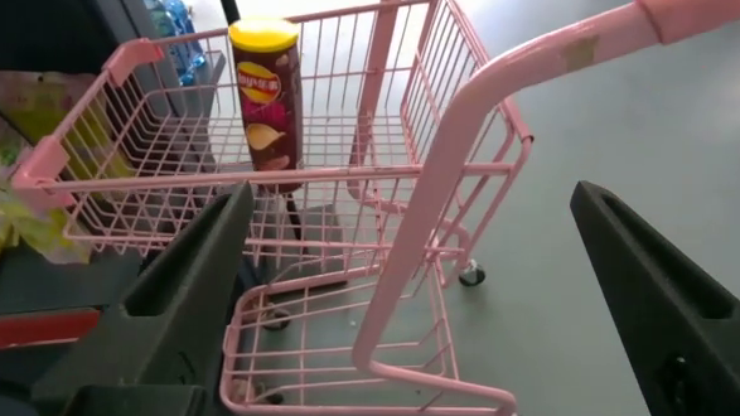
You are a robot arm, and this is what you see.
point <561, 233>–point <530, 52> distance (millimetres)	1055
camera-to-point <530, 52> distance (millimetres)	247
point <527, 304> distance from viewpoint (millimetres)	1045
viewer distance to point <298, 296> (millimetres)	1013
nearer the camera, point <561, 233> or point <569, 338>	point <569, 338>
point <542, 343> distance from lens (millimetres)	977
